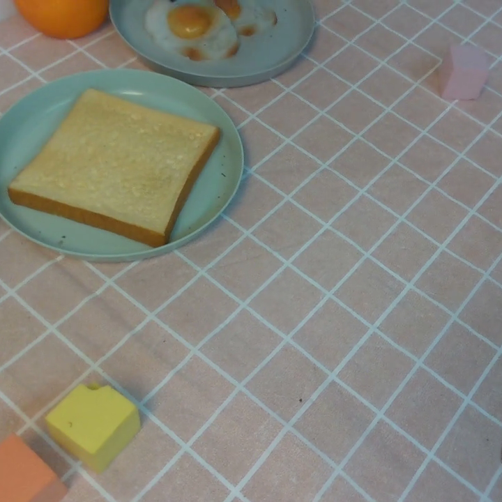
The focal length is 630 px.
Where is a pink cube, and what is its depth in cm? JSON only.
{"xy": [462, 72], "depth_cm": 56.5}
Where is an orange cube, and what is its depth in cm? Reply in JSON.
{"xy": [10, 478], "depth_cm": 32.8}
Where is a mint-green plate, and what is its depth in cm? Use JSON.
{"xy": [25, 127], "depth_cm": 49.7}
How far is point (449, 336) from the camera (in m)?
0.452
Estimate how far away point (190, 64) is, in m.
0.565
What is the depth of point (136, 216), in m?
0.447
